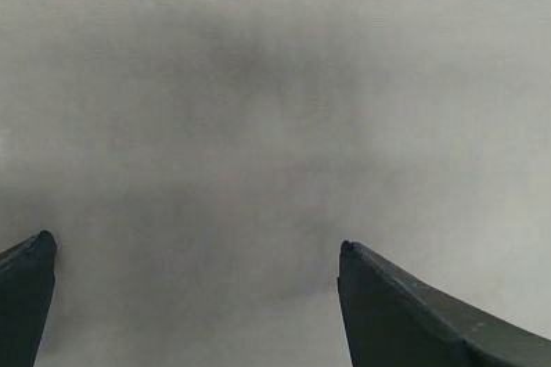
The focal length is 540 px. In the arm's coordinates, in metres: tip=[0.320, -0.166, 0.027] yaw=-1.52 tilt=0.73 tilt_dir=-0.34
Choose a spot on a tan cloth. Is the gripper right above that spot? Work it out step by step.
Tan cloth: pixel (212, 65)
Going straight down, the gripper lands at: (179, 234)
Error right in the image ≈ 0.010 m
Error up in the image ≈ 0.050 m
Image right, in the arm's axes = (cos(yaw), sin(yaw)) = (cos(-1.52), sin(-1.52)) = (0.051, -0.999)
Image up, in the arm's axes = (-sin(yaw), cos(yaw)) = (0.999, 0.051)
Move = error right · image right + error up · image up = 0.010 · (0.051, -0.999) + 0.050 · (0.999, 0.051) = (0.050, -0.007) m
Goal = tip + move = (0.320, -0.166) + (0.050, -0.007) = (0.370, -0.173) m
Distance to move = √(0.050² + (-0.007)²) = 0.050 m
Lined up (within 0.02 m)? 0.050 ≥ 0.02, so no
